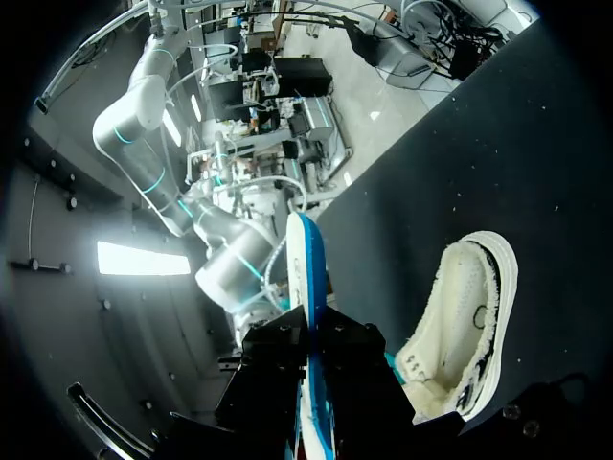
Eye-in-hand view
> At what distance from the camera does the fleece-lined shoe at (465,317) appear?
6.5 inches
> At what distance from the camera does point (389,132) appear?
46.2 inches
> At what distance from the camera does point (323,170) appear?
88.2 inches
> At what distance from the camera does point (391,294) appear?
13.4 inches
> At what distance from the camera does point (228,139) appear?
65.8 inches
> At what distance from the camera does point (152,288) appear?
113.3 inches
